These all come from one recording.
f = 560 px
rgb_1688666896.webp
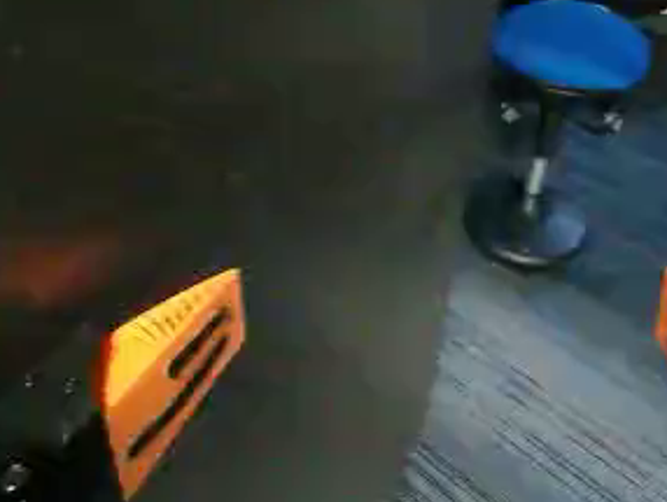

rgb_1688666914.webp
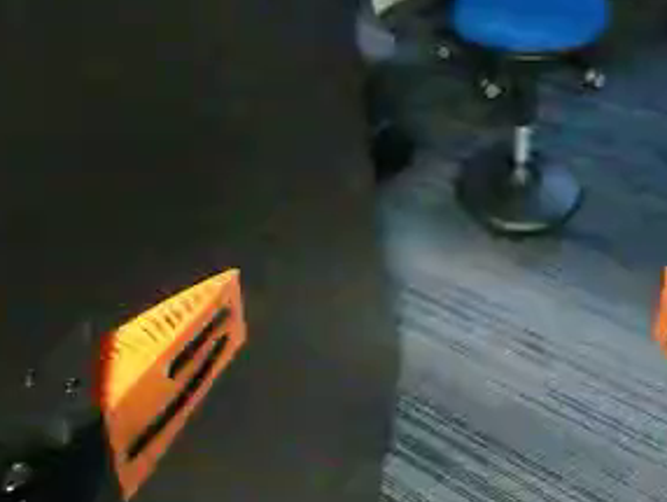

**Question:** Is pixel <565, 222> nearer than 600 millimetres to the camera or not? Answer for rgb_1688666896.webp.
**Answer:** no

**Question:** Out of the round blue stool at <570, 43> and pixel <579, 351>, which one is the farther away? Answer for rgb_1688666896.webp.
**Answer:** Pixel <579, 351> is farther.

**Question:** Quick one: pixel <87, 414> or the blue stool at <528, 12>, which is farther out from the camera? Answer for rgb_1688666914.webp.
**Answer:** The blue stool at <528, 12> is farther.

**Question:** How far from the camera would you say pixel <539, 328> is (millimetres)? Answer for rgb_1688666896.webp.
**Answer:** Roughly 1201 millimetres from the viewpoint.

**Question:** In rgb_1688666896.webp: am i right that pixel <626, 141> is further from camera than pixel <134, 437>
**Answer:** yes

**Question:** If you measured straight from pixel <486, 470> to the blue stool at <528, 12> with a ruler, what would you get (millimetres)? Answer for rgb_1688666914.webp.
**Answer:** roughly 845 millimetres

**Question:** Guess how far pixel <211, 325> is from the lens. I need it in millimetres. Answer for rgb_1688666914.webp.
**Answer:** I'd estimate 187 millimetres.

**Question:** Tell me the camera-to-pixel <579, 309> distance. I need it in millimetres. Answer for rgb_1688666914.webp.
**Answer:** Close to 1160 millimetres.

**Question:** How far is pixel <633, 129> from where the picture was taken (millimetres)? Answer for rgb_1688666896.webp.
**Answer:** Somewhere near 1797 millimetres.

